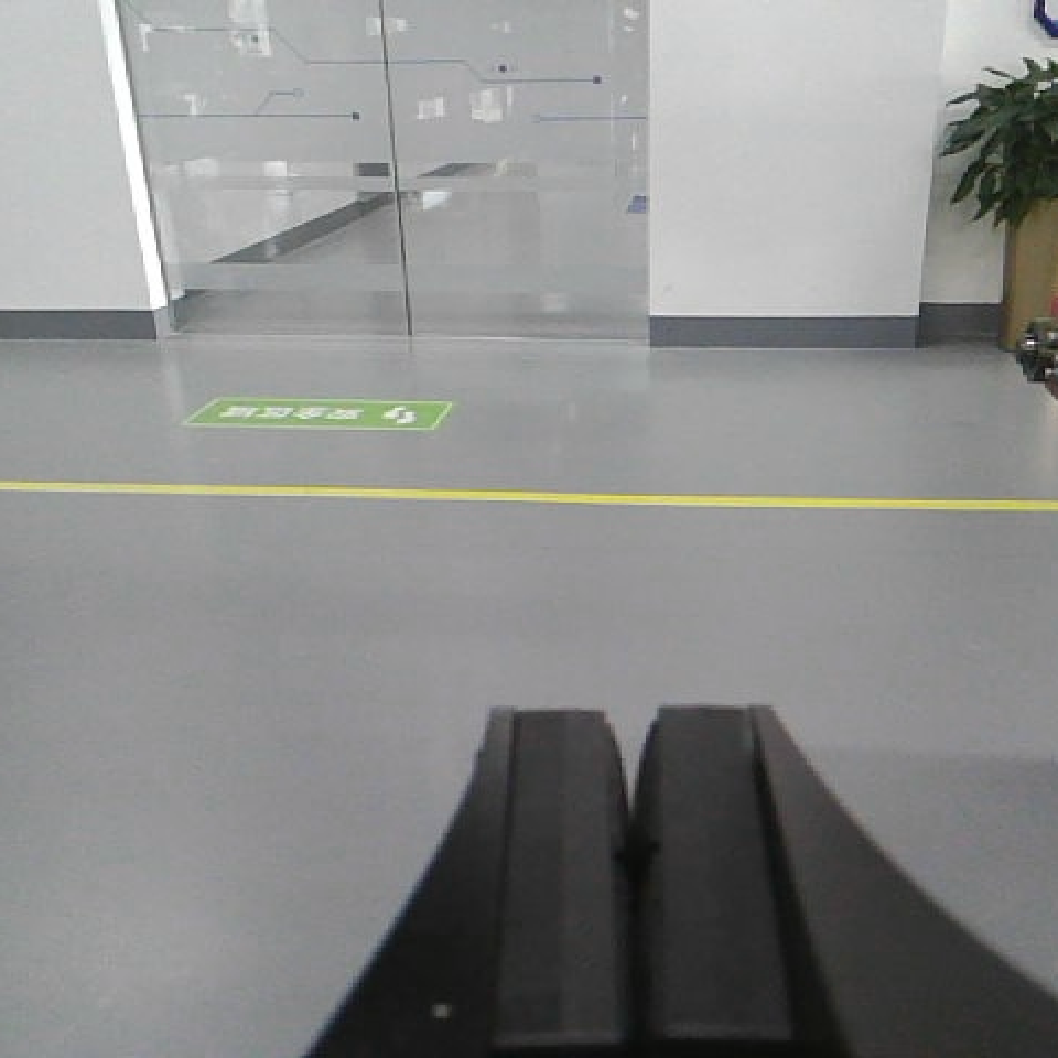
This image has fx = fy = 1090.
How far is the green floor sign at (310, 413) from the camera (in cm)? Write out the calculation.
Real size ≈ 74.3 cm
Edges: (199, 411), (446, 416)
Apparent size = √((446 - 199)² + (416 - 411)²) = 247 px
Depth = focal length × real size / apparent size = 1090 × 74.3 / 247 = 327.9 cm
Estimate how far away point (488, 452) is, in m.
2.871
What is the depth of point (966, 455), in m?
2.821
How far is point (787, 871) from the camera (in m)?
0.101
